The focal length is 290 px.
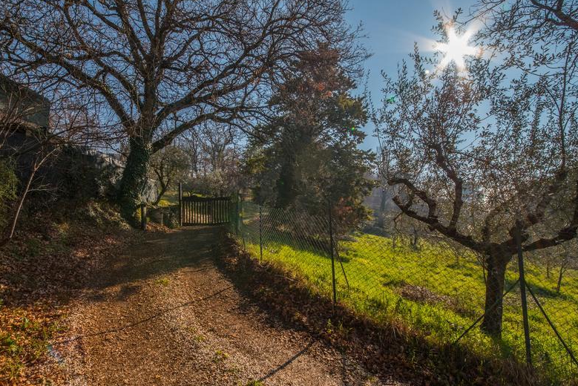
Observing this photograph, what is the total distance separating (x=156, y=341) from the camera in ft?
14.5

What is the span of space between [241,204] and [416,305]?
6.76 m

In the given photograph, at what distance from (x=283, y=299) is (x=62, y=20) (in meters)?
8.46

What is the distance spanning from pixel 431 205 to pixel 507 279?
4429 millimetres

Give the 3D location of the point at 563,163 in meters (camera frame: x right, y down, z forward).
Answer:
(4.33, -0.45, 5.11)

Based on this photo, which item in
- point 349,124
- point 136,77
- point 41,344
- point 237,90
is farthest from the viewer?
point 349,124

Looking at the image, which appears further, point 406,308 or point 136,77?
point 136,77

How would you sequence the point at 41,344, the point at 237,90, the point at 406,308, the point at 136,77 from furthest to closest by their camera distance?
the point at 237,90 > the point at 136,77 > the point at 406,308 > the point at 41,344

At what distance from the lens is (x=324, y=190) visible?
1629 cm

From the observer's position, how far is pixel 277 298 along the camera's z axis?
6102mm

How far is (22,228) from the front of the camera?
24.0 feet

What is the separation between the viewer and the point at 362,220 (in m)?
16.5

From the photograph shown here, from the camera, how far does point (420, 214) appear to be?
708 centimetres

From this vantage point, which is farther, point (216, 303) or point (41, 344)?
point (216, 303)

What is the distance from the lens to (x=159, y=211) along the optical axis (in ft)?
47.7

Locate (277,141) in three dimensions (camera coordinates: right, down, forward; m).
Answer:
(-0.62, -2.31, 13.09)

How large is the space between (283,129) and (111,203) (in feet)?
27.9

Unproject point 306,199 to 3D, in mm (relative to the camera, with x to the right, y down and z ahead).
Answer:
(830, 369, 15966)

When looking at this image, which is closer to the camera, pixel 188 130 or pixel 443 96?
pixel 443 96

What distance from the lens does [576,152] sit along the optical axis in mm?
5194

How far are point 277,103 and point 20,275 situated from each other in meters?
9.65

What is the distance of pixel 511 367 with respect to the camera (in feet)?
13.1

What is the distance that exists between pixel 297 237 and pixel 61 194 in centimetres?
900
